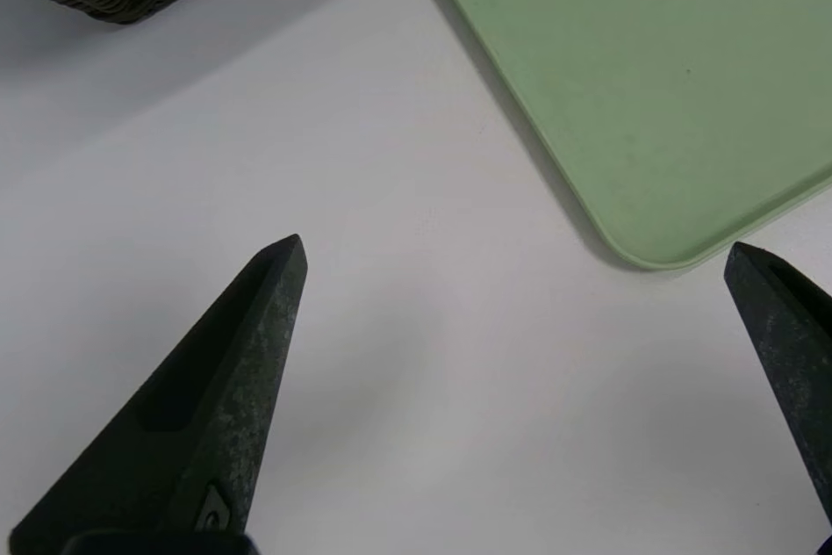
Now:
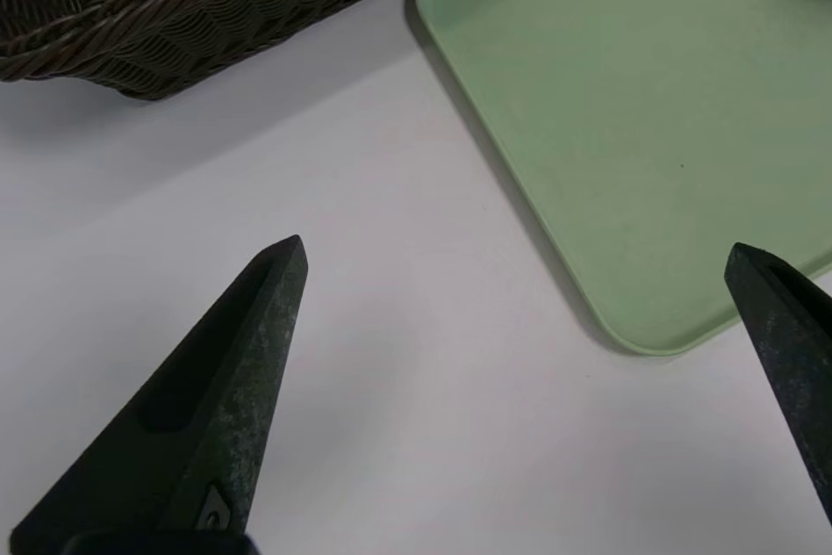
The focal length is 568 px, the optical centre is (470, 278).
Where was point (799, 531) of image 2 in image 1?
hidden
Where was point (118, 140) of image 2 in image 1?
[91, 69]
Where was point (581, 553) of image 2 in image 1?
[591, 472]
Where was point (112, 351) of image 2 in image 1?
[103, 289]
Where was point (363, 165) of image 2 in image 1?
[352, 85]
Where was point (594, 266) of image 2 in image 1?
[598, 181]
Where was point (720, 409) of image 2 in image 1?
[730, 324]
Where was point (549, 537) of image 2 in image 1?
[558, 457]
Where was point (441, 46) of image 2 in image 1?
out of view
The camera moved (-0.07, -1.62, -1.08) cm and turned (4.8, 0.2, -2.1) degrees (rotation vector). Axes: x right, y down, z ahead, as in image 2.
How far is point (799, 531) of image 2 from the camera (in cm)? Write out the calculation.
In image 1: hidden, so can't triangulate
Depth ≈ 27.7 cm
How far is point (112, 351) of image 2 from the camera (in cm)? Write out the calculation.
In image 1: (103, 289)
Lens distortion: small
With the camera's turn undone = (103, 289) rotated by (-4.8, -0.2, 2.1) degrees = (98, 323)
Parallax in y = 323 - 351 = -28 px
Pixels from centre = 323 - 278 = 45 px
Depth = (focal length · move down - pixels from centre · move ahead) / parallax = (568 · (-1.62) - 45 · (-1.08)) / (-28) = (-920.16 - (-48.6)) / (-28) = -871.56 / (-28) = 31.1 cm
